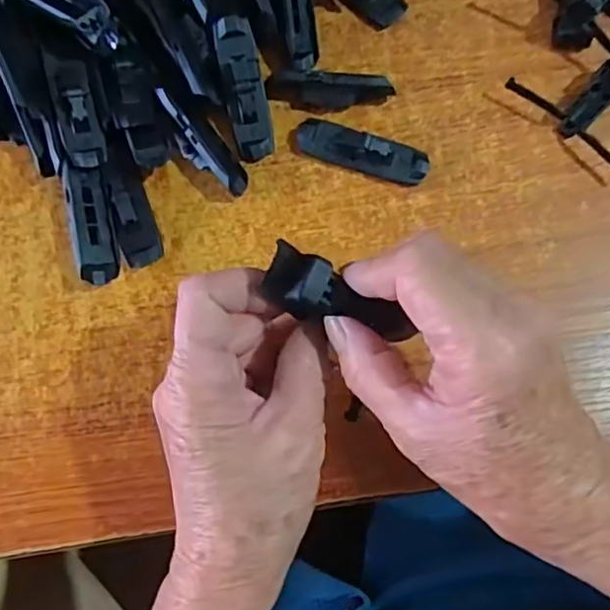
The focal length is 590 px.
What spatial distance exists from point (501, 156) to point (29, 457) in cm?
30.6

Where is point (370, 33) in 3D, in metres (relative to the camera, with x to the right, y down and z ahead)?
(0.039, -0.163, 0.352)

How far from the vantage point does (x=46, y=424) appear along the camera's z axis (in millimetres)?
308

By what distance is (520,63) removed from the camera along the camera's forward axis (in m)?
0.347

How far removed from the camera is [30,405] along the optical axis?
310 millimetres

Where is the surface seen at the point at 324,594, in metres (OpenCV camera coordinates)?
(0.012, 0.174, 0.354)

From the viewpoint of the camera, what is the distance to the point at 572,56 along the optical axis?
351 mm

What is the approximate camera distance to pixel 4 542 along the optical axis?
296 mm

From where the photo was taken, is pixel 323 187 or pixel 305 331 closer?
pixel 305 331

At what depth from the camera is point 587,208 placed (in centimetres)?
33.2

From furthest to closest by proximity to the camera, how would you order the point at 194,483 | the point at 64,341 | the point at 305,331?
the point at 64,341 → the point at 305,331 → the point at 194,483

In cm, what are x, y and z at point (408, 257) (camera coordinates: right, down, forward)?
(3.6, -1.7, 20.4)

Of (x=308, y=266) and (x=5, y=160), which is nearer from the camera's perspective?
(x=308, y=266)

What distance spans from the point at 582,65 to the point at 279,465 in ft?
0.970

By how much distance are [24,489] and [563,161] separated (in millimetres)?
343

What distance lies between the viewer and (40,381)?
1.023 feet

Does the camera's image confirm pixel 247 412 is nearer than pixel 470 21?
Yes

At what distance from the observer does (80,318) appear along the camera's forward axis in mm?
318

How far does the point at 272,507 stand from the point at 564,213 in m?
0.232

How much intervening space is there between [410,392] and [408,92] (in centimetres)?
20.4

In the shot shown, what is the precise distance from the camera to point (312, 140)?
333 mm

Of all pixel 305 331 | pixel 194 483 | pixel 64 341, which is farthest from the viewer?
pixel 64 341

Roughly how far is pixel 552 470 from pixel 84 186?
0.262 m
